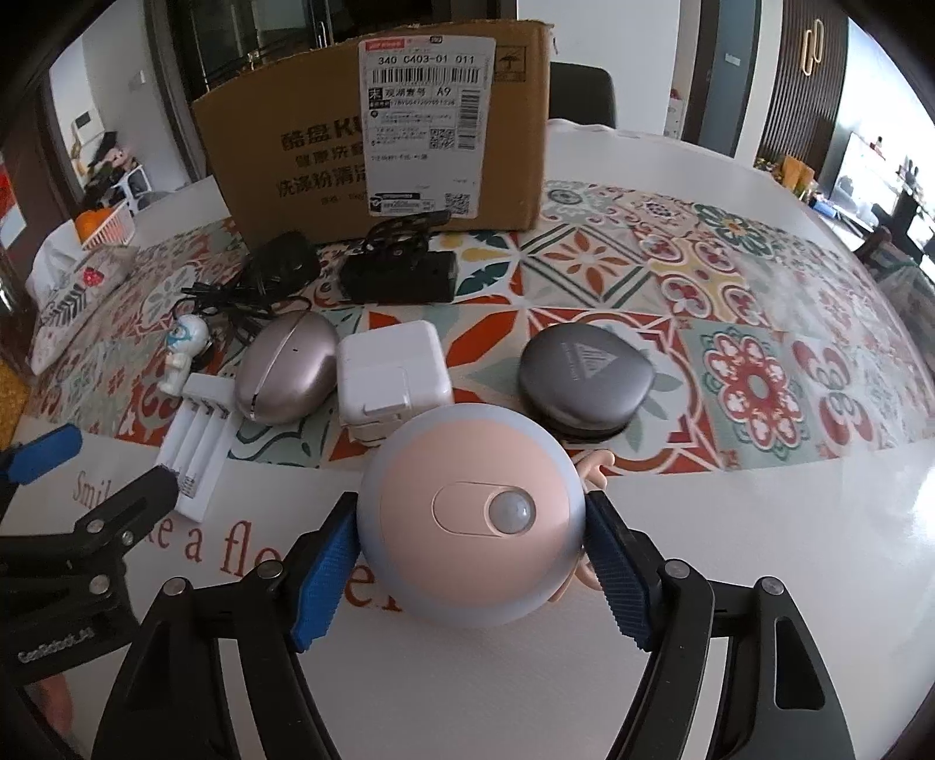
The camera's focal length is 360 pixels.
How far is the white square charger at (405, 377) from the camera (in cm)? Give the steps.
Real span ≈ 4.4 cm
Edge pixels: (337, 396), (446, 366)
Apparent span = √((446 - 337)² + (396 - 366)²) = 113 px
Distance from the camera = focal length · real span / apparent span = 360 · 4.4 / 113 = 14.0 cm
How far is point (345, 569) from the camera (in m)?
0.093
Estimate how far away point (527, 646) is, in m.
0.107
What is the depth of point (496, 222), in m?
0.229
